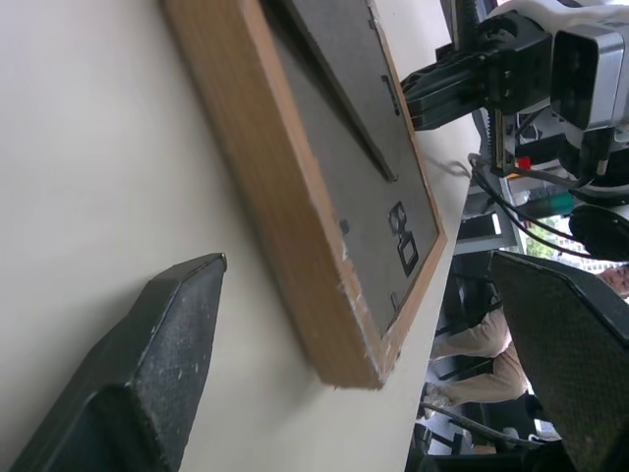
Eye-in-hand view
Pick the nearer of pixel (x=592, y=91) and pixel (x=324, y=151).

pixel (x=324, y=151)

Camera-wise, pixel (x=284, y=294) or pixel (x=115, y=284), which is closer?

pixel (x=115, y=284)

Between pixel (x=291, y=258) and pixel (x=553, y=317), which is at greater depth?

pixel (x=291, y=258)

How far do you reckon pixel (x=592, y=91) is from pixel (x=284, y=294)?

about 17.8 cm

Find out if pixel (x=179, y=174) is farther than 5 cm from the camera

yes

